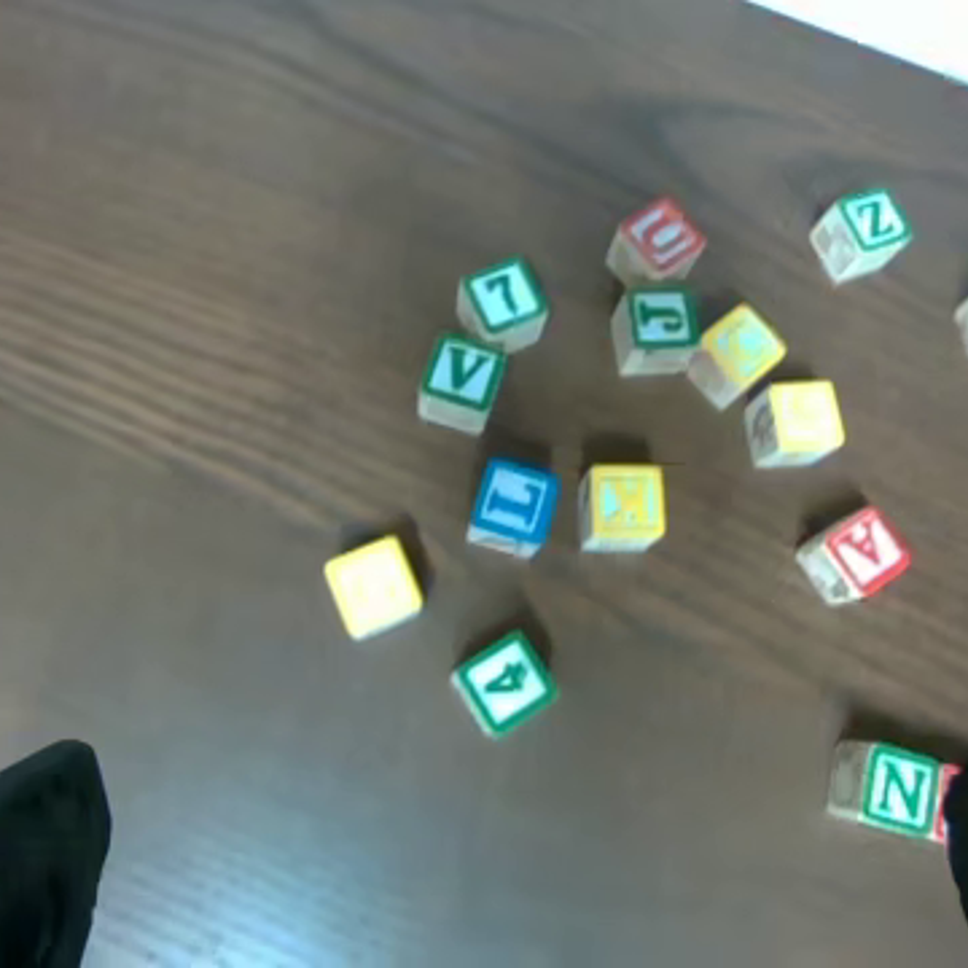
- the pale yellow cube at (x=625, y=520) width: 3.4 centimetres
- the pale-yellow-topped wooden cube at (x=797, y=431) grasp width: 4.1 centimetres
